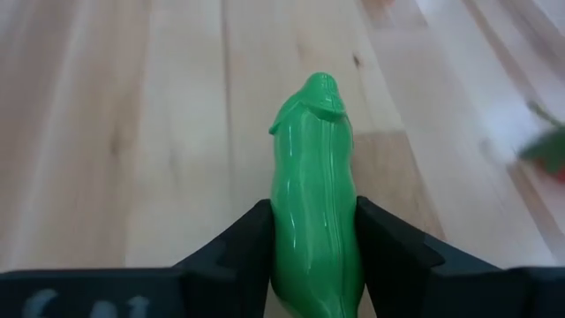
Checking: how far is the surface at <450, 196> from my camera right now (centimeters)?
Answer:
13 cm.
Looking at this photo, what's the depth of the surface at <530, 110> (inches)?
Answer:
6 in.
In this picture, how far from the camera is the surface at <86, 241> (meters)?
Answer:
0.12 m.
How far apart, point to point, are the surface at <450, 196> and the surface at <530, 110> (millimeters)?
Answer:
78 mm.
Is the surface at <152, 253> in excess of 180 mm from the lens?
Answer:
No.
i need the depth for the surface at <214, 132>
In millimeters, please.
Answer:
143 mm.
